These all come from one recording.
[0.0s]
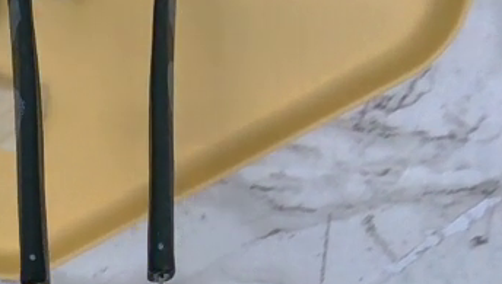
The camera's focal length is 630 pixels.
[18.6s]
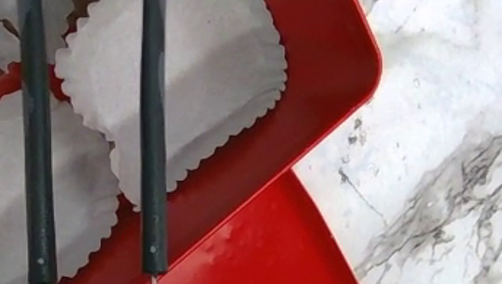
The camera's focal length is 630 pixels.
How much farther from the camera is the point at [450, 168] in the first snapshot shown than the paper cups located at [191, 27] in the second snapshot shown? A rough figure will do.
4 cm
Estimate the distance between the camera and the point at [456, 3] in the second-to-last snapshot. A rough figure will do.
25 cm
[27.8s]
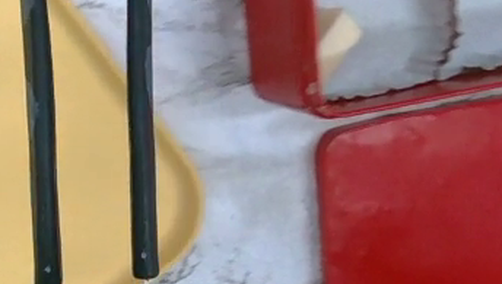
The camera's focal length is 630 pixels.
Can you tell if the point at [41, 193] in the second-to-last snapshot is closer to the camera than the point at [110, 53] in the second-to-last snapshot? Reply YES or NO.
YES
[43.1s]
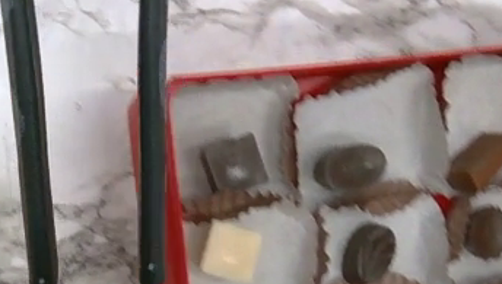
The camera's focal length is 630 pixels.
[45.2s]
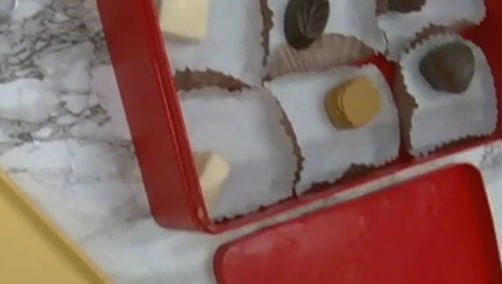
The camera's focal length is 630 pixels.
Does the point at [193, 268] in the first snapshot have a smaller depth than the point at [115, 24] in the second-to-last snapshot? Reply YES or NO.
YES
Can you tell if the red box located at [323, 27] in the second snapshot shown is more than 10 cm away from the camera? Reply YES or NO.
YES
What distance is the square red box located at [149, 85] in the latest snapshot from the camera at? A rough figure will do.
31 cm
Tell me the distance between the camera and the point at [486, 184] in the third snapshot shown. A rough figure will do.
35 cm
